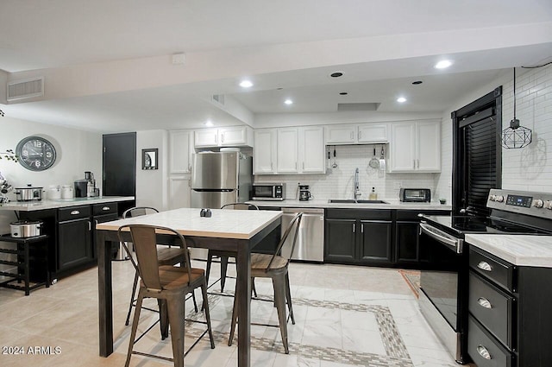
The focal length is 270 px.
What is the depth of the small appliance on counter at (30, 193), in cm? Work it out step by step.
Edge pixels: (14, 192), (42, 191)
True size: about 37.4 cm
Size in the image = sqrt((42 - 14)^2 + (192 - 191)^2) = 28 px
Distance = focal length * true size / size in the image = 270 * 37.4 / 28 = 360.6 cm
